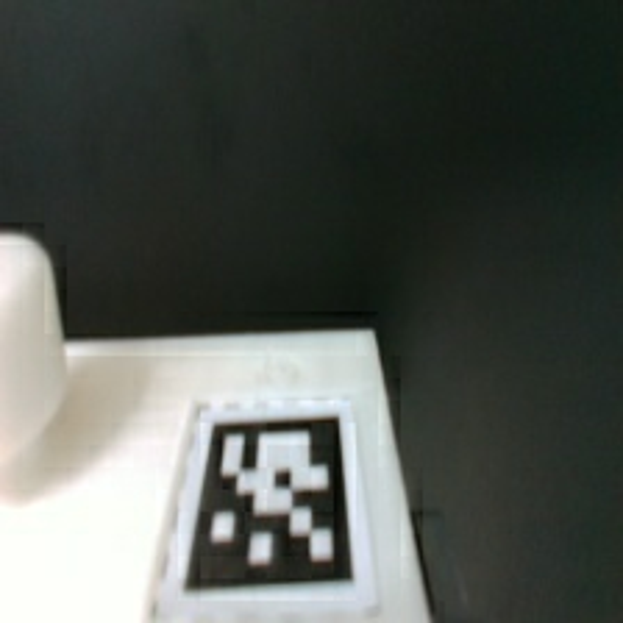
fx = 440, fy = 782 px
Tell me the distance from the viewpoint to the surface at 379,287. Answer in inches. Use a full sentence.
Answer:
The camera sees the surface at 379,287 at a depth of 3.9 in.
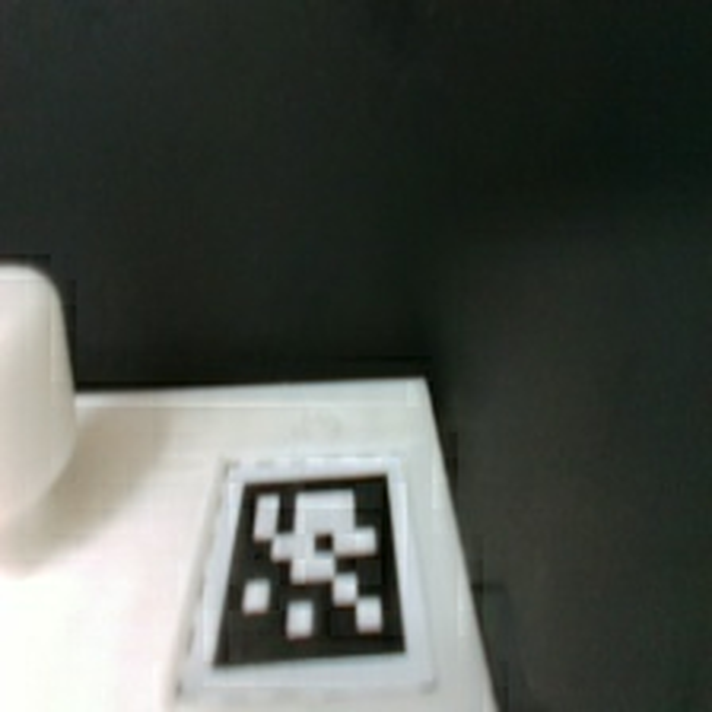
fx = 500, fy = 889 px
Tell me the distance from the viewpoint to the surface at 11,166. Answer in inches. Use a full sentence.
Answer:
The camera sees the surface at 11,166 at a depth of 3.6 in.
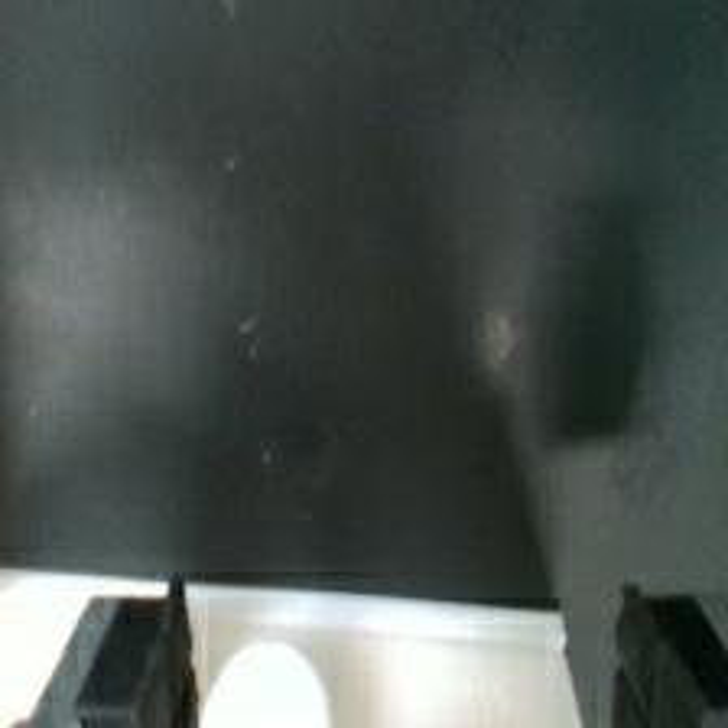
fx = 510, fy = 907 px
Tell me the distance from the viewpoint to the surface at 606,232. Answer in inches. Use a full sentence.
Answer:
The camera sees the surface at 606,232 at a depth of 3.1 in.
